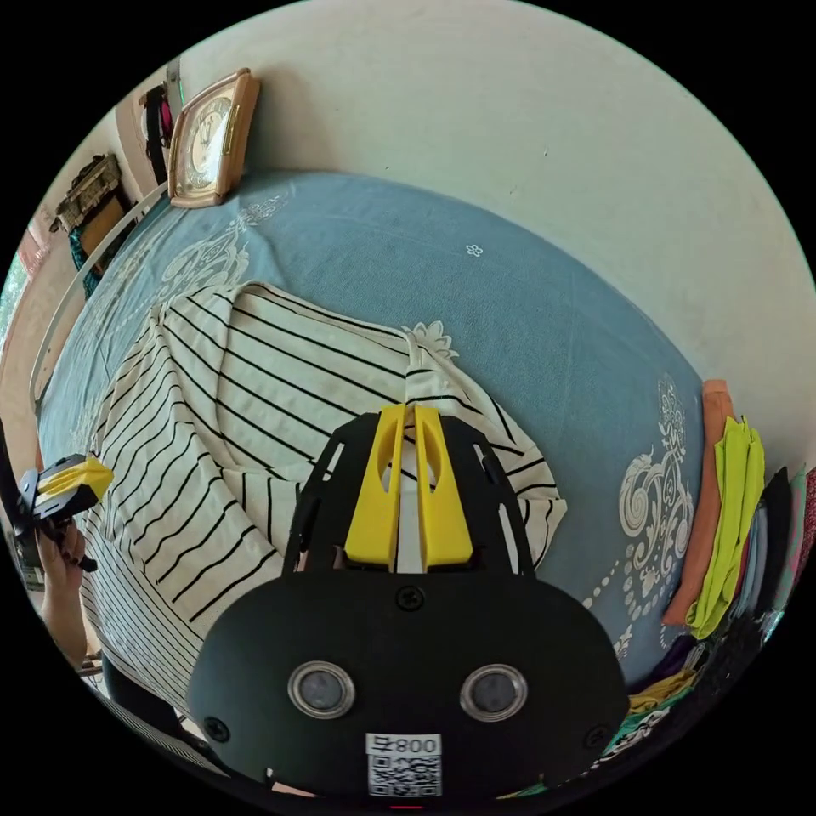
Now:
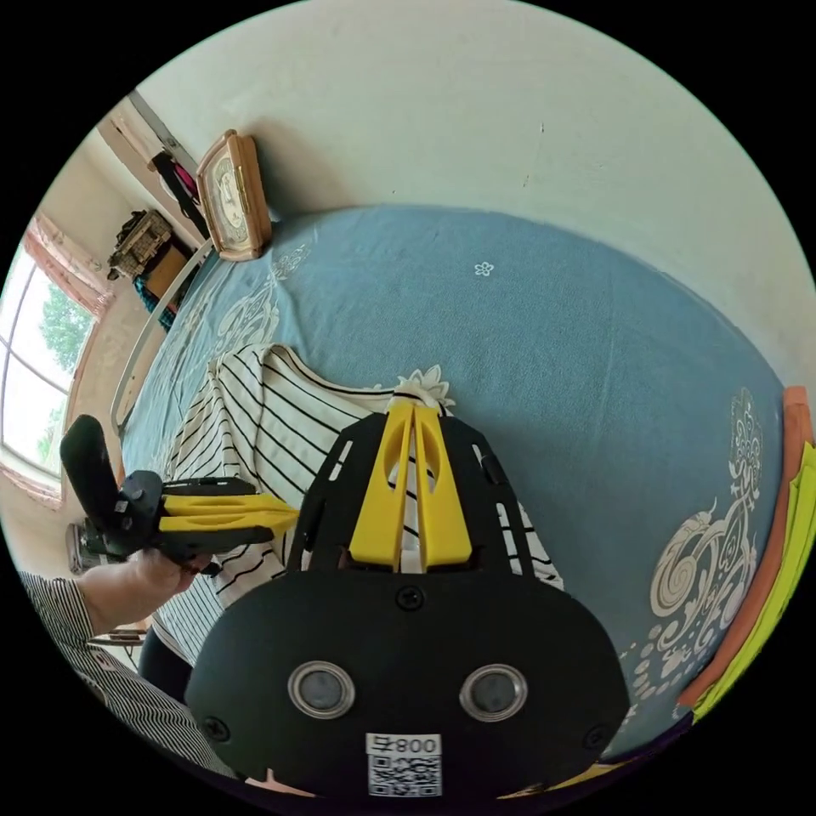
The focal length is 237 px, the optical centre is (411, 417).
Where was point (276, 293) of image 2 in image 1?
[245, 237]
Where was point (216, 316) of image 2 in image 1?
[160, 261]
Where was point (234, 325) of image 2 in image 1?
[185, 269]
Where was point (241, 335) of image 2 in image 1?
[196, 278]
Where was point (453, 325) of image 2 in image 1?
[451, 290]
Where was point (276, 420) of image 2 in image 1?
[248, 366]
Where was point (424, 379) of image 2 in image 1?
[428, 331]
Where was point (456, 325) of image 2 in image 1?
[453, 290]
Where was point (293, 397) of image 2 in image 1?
[274, 339]
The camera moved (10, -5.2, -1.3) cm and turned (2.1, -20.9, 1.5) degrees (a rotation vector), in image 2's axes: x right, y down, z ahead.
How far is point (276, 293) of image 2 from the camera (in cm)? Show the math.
In image 1: (245, 237)
Lens distortion: too large to triangulate
Depth by eye ≈ 43.0 cm
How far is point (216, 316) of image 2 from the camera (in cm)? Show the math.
In image 1: (160, 261)
Lens distortion: too large to triangulate
Depth by eye ≈ 52.3 cm
